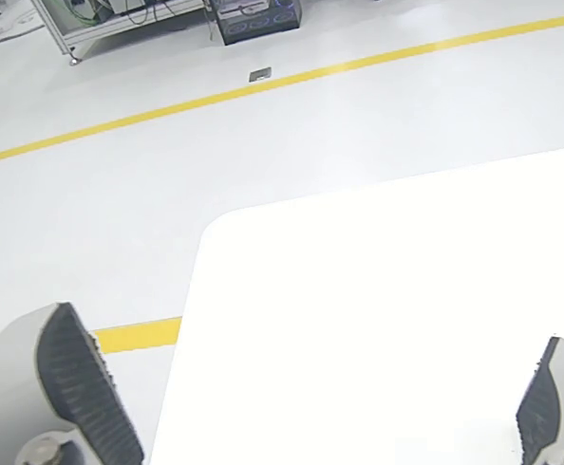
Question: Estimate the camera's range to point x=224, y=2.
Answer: 2.70 m

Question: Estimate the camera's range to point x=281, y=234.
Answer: 0.60 m

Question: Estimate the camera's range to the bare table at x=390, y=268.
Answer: 0.51 m

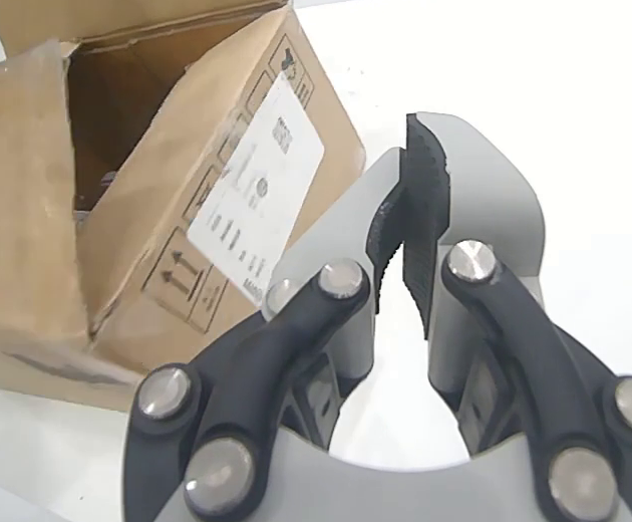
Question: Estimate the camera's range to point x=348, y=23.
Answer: 0.56 m

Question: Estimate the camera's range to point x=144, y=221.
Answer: 0.25 m

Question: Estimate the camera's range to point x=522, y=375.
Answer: 0.07 m

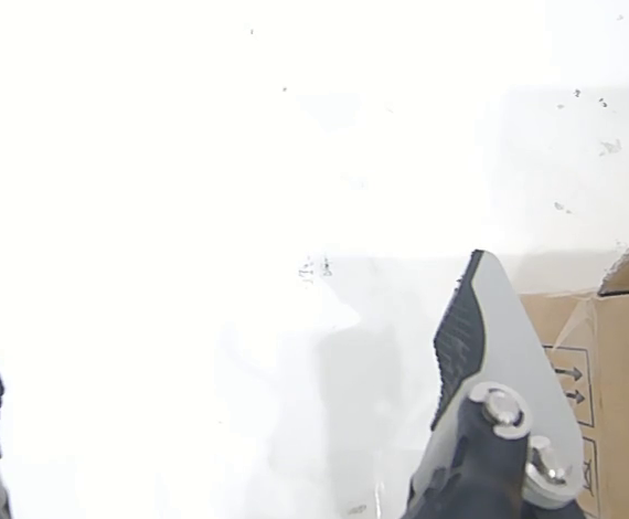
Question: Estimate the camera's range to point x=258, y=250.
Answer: 0.38 m

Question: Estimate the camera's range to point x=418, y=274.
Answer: 0.40 m

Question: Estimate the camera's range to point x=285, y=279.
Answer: 0.38 m

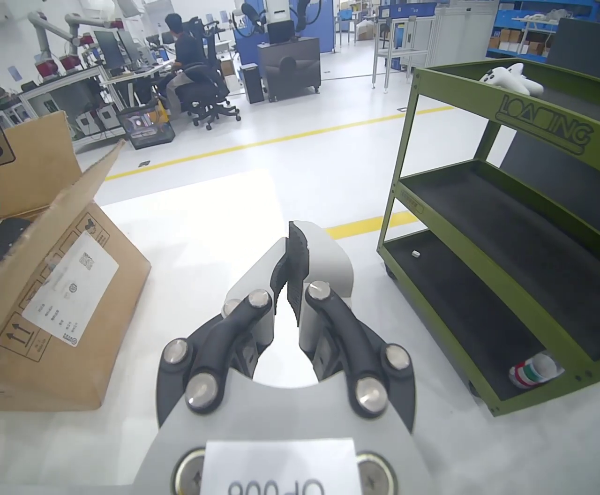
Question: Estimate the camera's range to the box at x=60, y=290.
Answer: 0.25 m

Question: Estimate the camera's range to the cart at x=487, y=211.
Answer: 0.62 m

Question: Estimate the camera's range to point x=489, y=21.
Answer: 2.35 m

